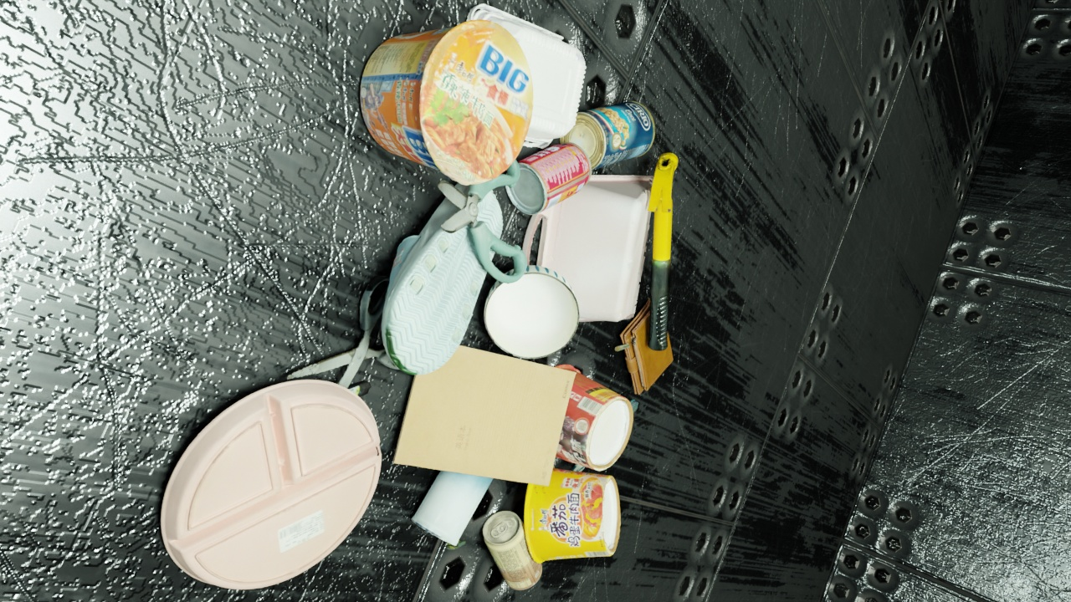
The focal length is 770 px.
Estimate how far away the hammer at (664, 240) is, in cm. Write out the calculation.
Opposite edges: (664, 153), (654, 350)
True size across the view: about 29.4 cm
Size in the image = sqrt((664 - 654)^2 + (350 - 153)^2) = 197 px
Depth = focal length * true size / size in the image = 770 * 29.4 / 197 = 114.9 cm
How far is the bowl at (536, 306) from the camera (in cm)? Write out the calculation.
Opposite edges: (482, 313), (579, 313)
True size across the view: about 12.0 cm
Size in the image = 579 - 482 = 97 px
Depth = focal length * true size / size in the image = 770 * 12.0 / 97 = 95.3 cm
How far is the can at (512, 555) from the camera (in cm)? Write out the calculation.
Opposite edges: (495, 513), (528, 588)
True size across the view: about 11.6 cm
Size in the image = sqrt((528 - 495)^2 + (588 - 513)^2) = 82 px
Depth = focal length * true size / size in the image = 770 * 11.6 / 82 = 108.9 cm
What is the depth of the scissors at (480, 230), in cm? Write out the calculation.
Opposite edges: (513, 163), (512, 282)
True size across the view: about 13.2 cm
Size in the image = sqrt((513 - 512)^2 + (282 - 163)^2) = 119 px
Depth = focal length * true size / size in the image = 770 * 13.2 / 119 = 85.4 cm
